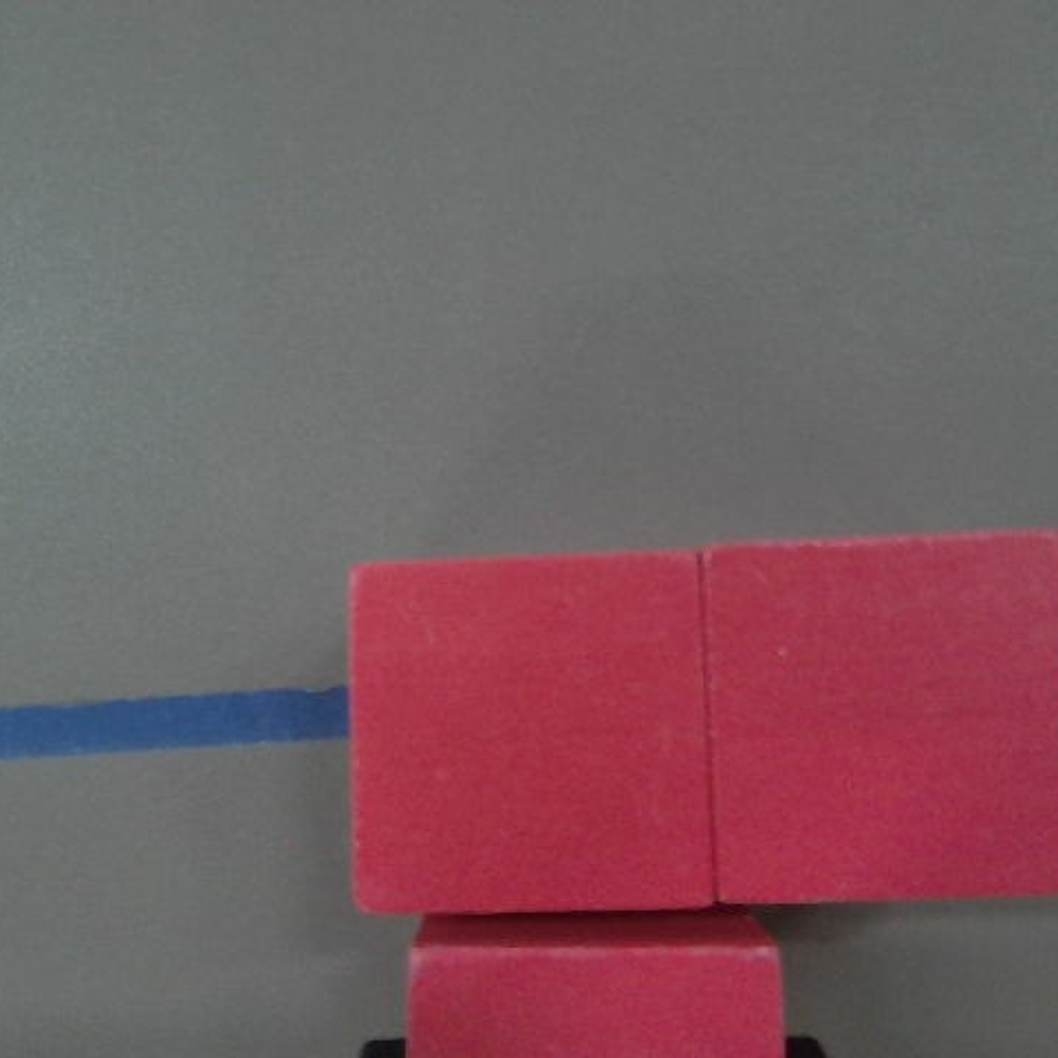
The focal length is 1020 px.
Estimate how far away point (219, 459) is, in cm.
19.8
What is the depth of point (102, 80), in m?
0.204
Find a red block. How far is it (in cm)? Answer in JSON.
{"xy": [677, 981], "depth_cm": 13.9}
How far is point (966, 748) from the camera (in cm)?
14.4
